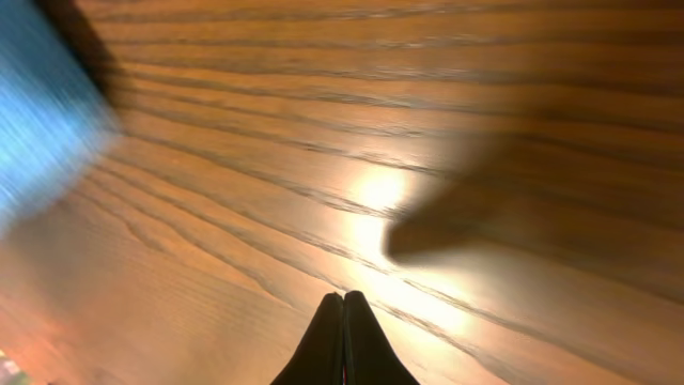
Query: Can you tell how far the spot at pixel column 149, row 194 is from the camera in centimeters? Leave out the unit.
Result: 15.8
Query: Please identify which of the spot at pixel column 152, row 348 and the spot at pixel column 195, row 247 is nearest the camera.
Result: spot at pixel column 195, row 247
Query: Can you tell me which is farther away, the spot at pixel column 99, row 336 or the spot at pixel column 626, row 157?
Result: spot at pixel column 99, row 336
